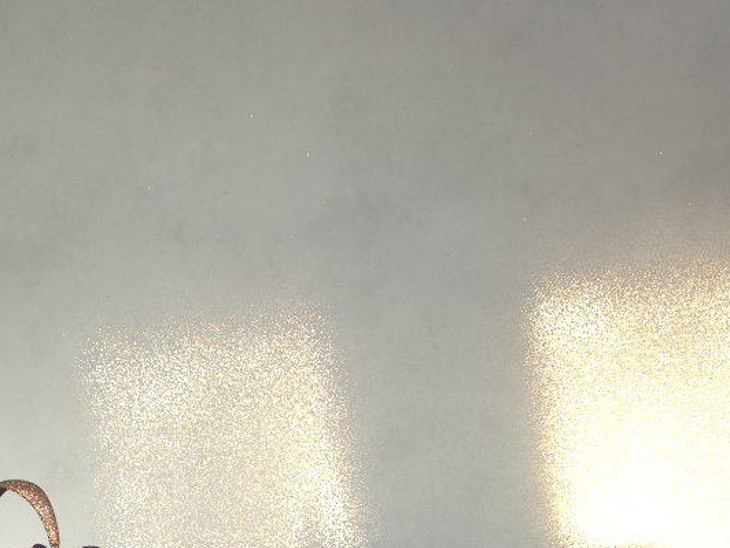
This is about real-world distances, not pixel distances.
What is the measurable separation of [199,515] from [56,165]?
1469mm

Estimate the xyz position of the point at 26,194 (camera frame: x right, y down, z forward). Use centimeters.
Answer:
(-131, -32, 460)

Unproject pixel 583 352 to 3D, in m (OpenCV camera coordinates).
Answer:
(0.78, 0.29, 4.65)

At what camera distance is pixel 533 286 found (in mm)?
4652

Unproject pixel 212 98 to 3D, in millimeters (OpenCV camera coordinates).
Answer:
(-578, -677, 4654)

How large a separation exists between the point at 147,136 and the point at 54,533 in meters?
3.54

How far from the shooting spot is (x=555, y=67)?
4713 millimetres

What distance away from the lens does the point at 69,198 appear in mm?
4606

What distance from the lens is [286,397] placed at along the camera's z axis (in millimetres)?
4587

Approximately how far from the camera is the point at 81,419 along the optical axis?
4548mm

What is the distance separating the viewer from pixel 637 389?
4645mm

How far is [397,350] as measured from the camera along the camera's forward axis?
462 cm

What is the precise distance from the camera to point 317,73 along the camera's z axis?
4678 millimetres

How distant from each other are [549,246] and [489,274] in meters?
0.24

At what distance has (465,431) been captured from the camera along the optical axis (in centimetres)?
461

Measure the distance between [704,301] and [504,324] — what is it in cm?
70

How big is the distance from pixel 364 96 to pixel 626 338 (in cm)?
130

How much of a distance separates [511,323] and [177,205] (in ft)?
4.32
